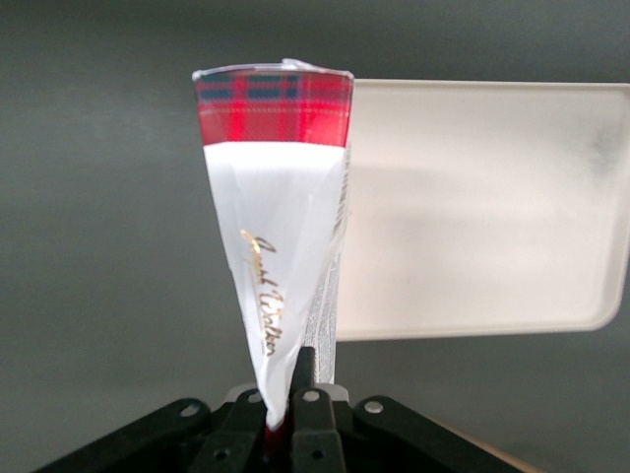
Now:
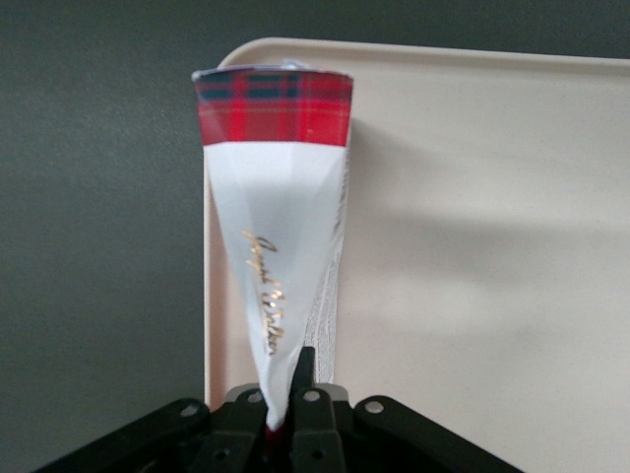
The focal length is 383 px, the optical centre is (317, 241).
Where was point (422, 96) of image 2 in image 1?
[389, 103]
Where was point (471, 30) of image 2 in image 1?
[412, 67]
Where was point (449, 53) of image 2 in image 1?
[402, 81]
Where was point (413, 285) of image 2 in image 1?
[390, 204]
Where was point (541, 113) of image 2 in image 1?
[451, 109]
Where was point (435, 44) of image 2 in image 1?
[395, 76]
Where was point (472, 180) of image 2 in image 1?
[418, 146]
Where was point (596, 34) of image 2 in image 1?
[475, 68]
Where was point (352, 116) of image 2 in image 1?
[352, 117]
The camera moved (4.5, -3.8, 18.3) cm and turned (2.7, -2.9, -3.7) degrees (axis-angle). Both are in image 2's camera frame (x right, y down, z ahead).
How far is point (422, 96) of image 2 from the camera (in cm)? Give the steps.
Match in image 1: (389, 103)
Lens distortion: small
With the camera's turn undone = (389, 103) rotated by (-2.7, 2.9, 3.7) degrees = (416, 127)
Disparity in y = 127 − 96 = 31 px
Pixels from centre = 127 − 241 = -114 px
Depth = (focal length × move down − pixels from centre × move ahead) / disparity = (383 × (-3.8) − (-114) × 18.3) / 31 = (-1455.4 − (-2086.2)) / 31 = 630.8 / 31 = 20.3 cm
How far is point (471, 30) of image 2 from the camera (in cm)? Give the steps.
Match in image 1: (412, 67)
Lens distortion: small
With the camera's turn undone = (412, 67) rotated by (-2.7, 2.9, 3.7) degrees = (441, 93)
Disparity in y = 93 − 30 = 63 px
Pixels from centre = 93 − 241 = -148 px
Depth = (focal length × move down − pixels from centre × move ahead) / disparity = (383 × (-3.8) − (-148) × 18.3) / 63 = (-1455.4 − (-2708.4)) / 63 = 1253 / 63 = 19.9 cm
